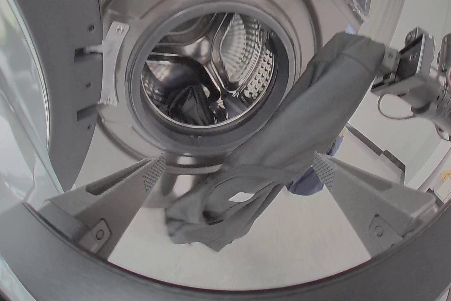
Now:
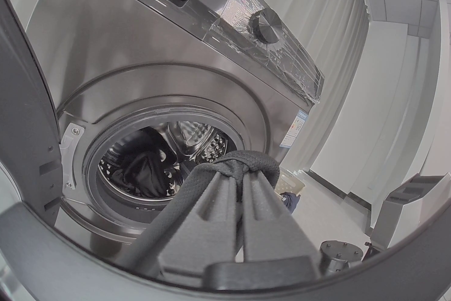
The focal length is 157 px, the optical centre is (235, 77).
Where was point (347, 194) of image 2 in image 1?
[383, 152]
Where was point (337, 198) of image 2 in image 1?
[373, 155]
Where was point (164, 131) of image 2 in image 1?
[207, 64]
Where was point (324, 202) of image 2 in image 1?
[361, 156]
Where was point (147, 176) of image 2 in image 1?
[193, 107]
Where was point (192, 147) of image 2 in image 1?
[235, 83]
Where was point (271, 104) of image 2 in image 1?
[321, 9]
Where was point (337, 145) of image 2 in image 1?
[377, 100]
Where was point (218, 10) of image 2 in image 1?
out of view
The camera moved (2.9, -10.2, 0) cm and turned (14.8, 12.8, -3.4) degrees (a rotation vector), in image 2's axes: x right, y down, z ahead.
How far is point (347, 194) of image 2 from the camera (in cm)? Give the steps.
In image 1: (383, 152)
Lens distortion: too large to triangulate
Depth ≈ 155.3 cm
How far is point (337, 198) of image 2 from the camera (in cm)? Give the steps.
In image 1: (373, 155)
Lens distortion: too large to triangulate
Depth ≈ 151.2 cm
